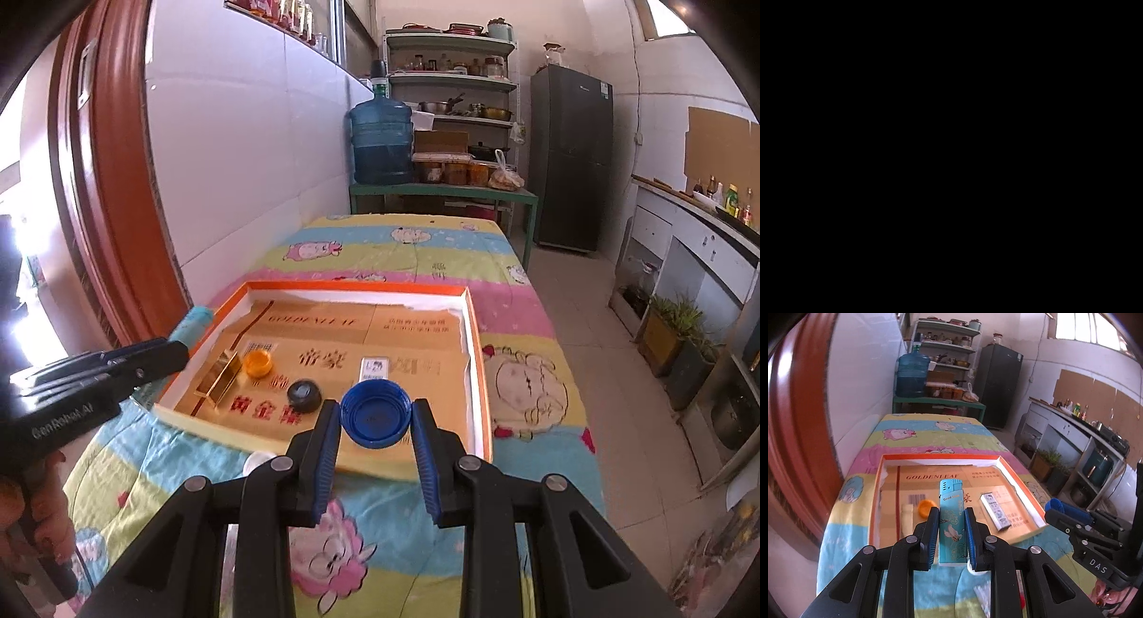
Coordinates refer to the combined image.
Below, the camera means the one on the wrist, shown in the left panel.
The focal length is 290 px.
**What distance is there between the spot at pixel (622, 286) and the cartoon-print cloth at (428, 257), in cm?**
About 144.1cm

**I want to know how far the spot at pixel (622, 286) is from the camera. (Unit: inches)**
About 46.2in

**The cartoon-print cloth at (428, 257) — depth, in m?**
About 0.501m

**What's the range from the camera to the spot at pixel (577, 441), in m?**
About 0.196m

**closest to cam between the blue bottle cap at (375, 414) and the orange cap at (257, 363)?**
The blue bottle cap

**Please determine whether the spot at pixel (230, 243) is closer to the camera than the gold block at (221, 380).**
No

